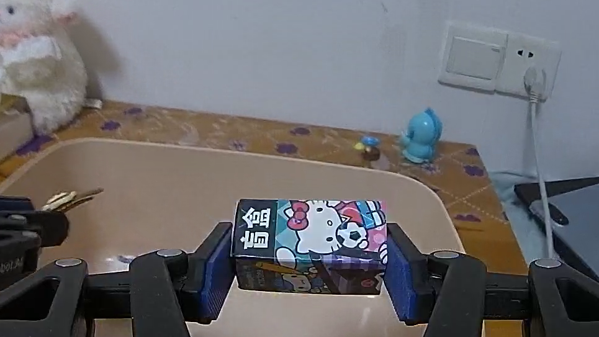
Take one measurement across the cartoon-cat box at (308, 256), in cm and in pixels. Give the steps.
True size ~ 2.8 cm
Endpoints: (308, 292), (309, 200)
Size in the image = sqrt((309 - 308)**2 + (292 - 200)**2) = 92 px
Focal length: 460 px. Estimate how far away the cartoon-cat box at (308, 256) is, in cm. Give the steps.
Depth = focal length * true size / size in the image = 460 * 2.8 / 92 = 14.0 cm
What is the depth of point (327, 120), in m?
0.674
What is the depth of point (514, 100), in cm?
63.8
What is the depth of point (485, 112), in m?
0.651
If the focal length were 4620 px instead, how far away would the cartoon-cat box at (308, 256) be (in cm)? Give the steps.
Depth = focal length * true size / size in the image = 4620 * 2.8 / 92 = 140.6 cm
